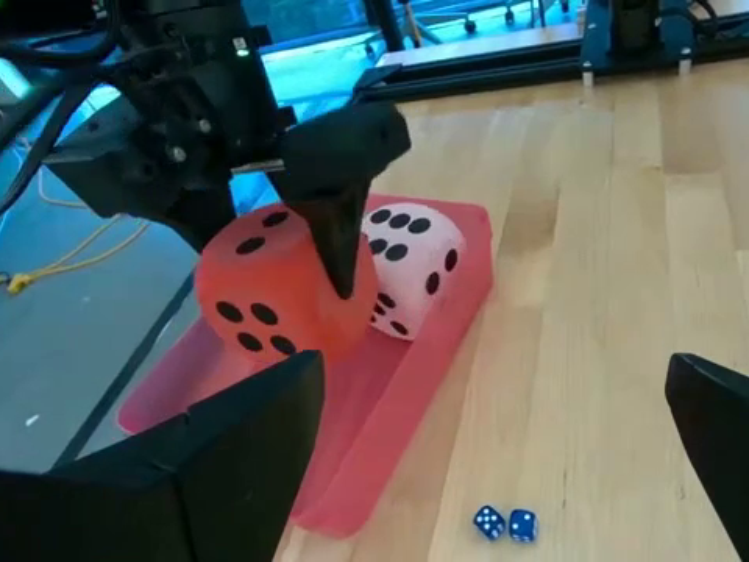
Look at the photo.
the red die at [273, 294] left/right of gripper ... Left.
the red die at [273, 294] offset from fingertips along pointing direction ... 0.141 m.
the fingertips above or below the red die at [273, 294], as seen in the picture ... Below.
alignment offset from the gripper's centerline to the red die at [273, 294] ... Left by 0.097 m and down by 0.036 m.
